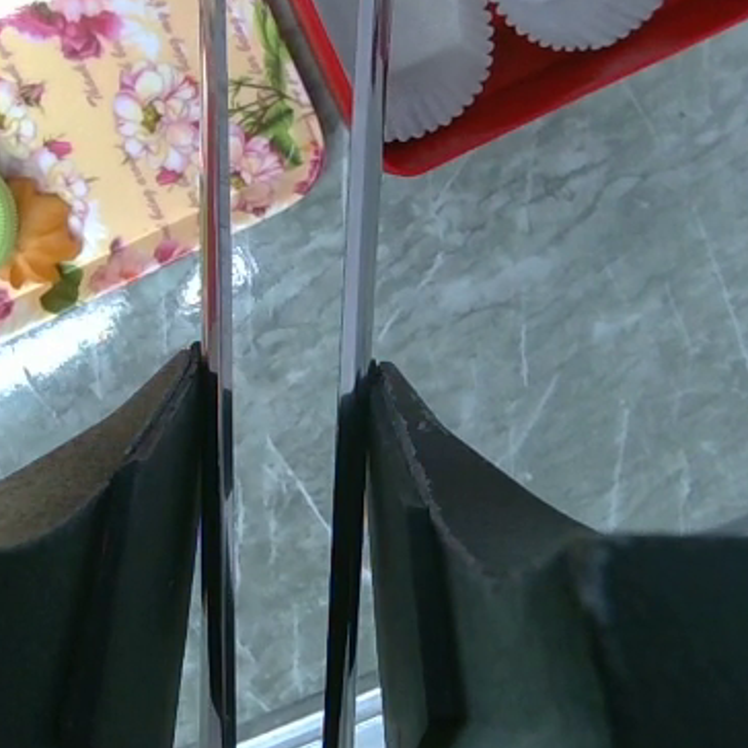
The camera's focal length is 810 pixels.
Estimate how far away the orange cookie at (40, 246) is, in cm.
31.2
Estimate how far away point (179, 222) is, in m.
0.312
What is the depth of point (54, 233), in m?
0.300
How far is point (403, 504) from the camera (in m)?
0.084
